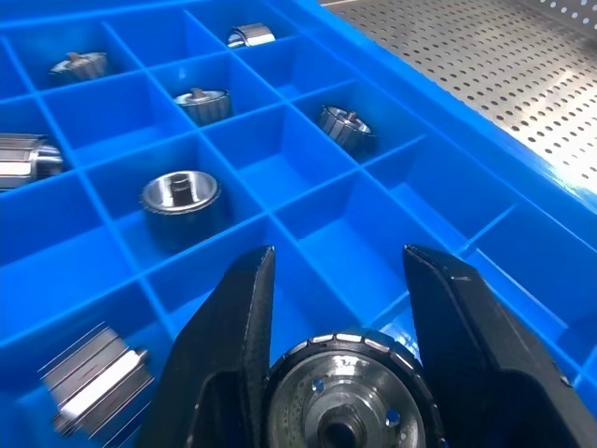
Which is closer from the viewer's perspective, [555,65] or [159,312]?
[159,312]

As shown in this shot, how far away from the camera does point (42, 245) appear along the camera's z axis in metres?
0.154

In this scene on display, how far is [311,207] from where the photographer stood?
0.168 m

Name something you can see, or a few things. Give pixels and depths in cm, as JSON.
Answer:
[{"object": "roller", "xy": [345, 397], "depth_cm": 7.4}]

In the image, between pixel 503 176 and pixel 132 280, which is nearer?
pixel 132 280

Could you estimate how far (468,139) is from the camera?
0.582ft

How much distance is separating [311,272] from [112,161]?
0.096m

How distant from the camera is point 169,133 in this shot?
0.200 metres

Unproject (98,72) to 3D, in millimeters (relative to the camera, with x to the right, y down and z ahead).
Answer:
(-115, -87, 208)

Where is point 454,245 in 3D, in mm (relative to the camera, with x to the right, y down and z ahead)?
(82, 11, 192)

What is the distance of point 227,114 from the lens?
0.210 meters

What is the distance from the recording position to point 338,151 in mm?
177

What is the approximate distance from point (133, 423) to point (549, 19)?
2.036 ft

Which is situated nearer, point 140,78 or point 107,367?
point 107,367

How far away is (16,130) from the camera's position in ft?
0.560

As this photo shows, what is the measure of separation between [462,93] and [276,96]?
0.206 metres

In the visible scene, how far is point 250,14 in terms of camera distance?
0.259 meters

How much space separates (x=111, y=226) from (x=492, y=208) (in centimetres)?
17.1
